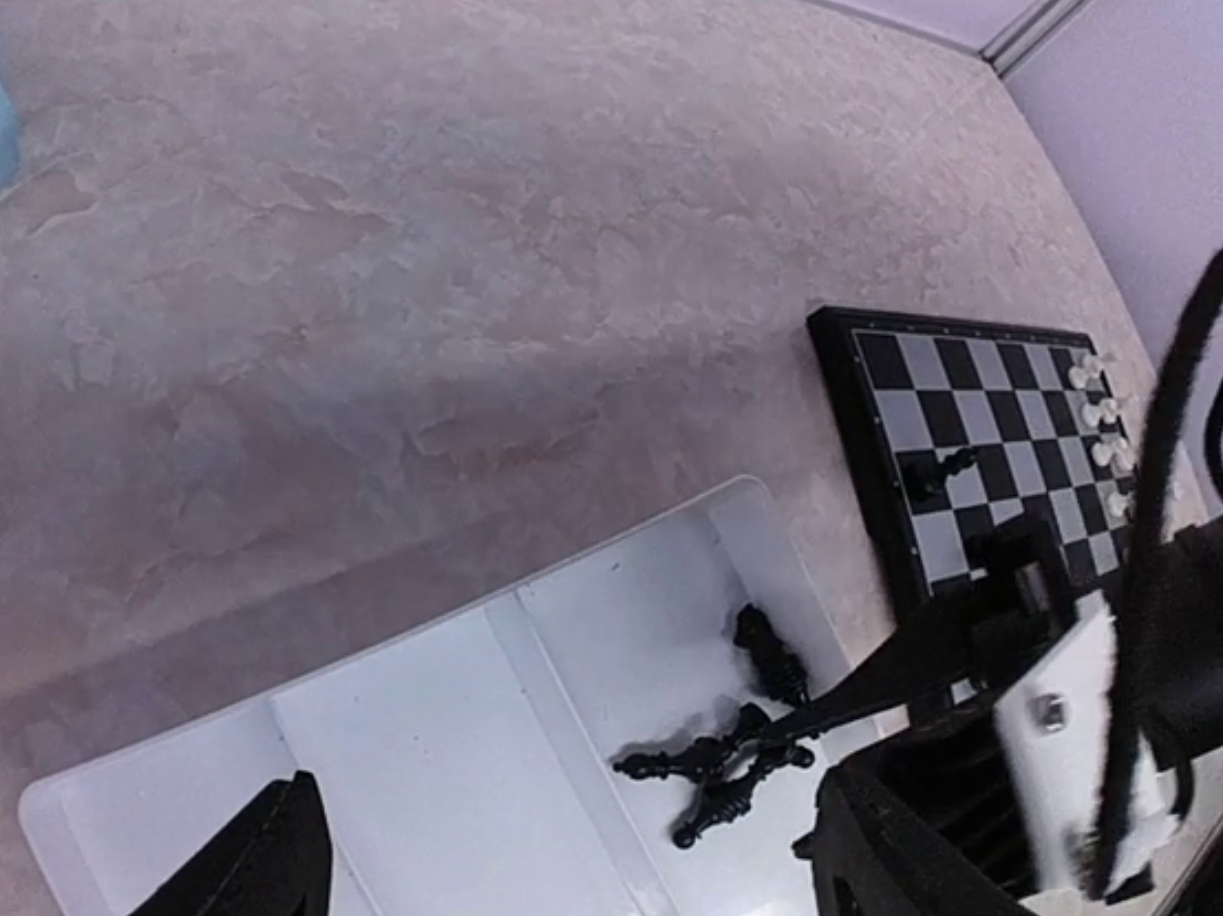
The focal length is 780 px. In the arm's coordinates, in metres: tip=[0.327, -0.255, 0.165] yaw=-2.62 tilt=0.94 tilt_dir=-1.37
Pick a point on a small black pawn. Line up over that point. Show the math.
Small black pawn: at (780, 674)
Going straight down, the gripper lands at: (376, 784)
Error right in the image ~ 0.150 m
Error up in the image ~ 0.037 m
Image right, in the arm's axes = (cos(yaw), sin(yaw)) = (cos(-2.62), sin(-2.62)) = (-0.867, -0.498)
Image up, in the arm's axes = (-sin(yaw), cos(yaw)) = (0.498, -0.867)
Move = error right * image right + error up * image up = 0.150 * (-0.867, -0.498) + 0.037 * (0.498, -0.867) = (-0.112, -0.107) m
Target = tip + move = (0.327, -0.255) + (-0.112, -0.107) = (0.215, -0.362) m
Distance to move = sqrt((-0.112)**2 + (-0.107)**2) = 0.155 m
Lined up to begin with (within 0.02 m)? 0.155 >= 0.02, so no
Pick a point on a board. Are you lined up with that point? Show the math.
Board: at (921, 389)
Going straight down, the gripper lands at: (376, 784)
Error right in the image ~ 0.256 m
Error up in the image ~ 0.174 m
Image right, in the arm's axes = (cos(yaw), sin(yaw)) = (cos(-2.62), sin(-2.62)) = (-0.867, -0.498)
Image up, in the arm's axes = (-sin(yaw), cos(yaw)) = (0.498, -0.867)
Move = error right * image right + error up * image up = 0.256 * (-0.867, -0.498) + 0.174 * (0.498, -0.867) = (-0.135, -0.278) m
Target = tip + move = (0.327, -0.255) + (-0.135, -0.278) = (0.192, -0.533) m
Distance to move = sqrt((-0.135)**2 + (-0.278)**2) = 0.309 m
Lined up (within 0.02 m)? 0.309 >= 0.02, so no
